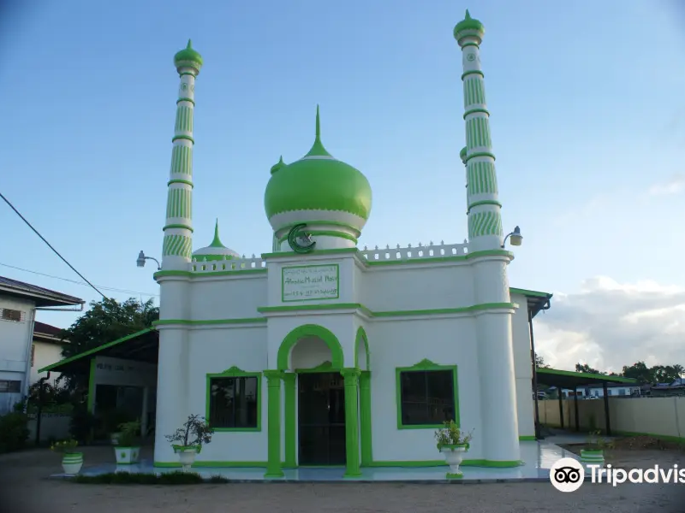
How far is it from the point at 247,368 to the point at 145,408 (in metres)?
10.8

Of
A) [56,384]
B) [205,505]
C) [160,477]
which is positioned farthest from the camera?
[56,384]

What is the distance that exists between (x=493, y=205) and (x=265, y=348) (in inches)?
256

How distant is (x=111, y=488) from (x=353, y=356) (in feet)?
17.8

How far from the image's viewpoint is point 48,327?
106ft

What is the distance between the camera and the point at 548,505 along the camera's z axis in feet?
30.6

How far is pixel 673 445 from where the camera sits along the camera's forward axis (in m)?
17.0

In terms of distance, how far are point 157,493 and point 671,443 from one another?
1415cm

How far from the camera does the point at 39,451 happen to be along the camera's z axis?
67.3ft

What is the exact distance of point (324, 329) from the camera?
45.3 ft

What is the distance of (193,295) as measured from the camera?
53.4ft

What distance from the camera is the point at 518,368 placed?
19.2 m

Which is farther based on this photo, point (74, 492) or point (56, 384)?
point (56, 384)

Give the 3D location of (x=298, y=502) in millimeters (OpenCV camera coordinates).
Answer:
(-730, 4085, 10364)

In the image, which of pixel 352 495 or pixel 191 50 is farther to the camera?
pixel 191 50

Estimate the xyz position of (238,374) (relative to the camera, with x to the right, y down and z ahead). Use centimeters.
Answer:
(-256, 293, 1546)

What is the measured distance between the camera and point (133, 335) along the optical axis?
19833mm

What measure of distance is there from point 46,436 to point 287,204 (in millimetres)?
14359

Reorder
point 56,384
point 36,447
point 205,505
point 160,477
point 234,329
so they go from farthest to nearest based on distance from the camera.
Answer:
point 56,384 > point 36,447 > point 234,329 > point 160,477 > point 205,505

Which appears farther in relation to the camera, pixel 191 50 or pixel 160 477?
pixel 191 50

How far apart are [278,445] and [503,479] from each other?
482cm

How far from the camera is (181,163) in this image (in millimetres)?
16920

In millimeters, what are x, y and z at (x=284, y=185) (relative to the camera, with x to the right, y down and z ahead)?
(-1424, -1744, 15428)
